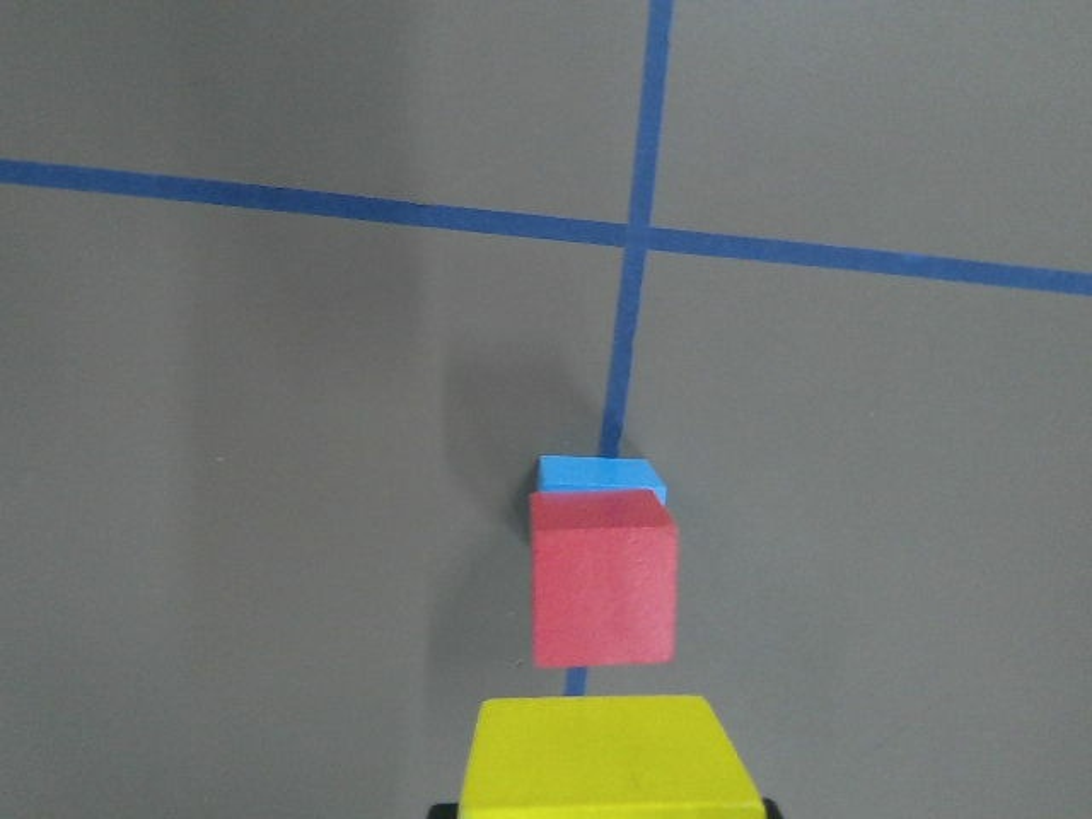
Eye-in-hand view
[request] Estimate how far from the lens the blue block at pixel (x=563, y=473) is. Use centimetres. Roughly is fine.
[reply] Approximately 34 centimetres.
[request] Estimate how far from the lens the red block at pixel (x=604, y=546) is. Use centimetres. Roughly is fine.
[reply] Approximately 27 centimetres.
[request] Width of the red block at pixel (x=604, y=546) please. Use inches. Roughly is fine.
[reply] Somewhere near 2 inches.
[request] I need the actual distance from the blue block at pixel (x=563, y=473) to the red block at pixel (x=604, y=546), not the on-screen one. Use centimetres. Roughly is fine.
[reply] Roughly 7 centimetres in a straight line.
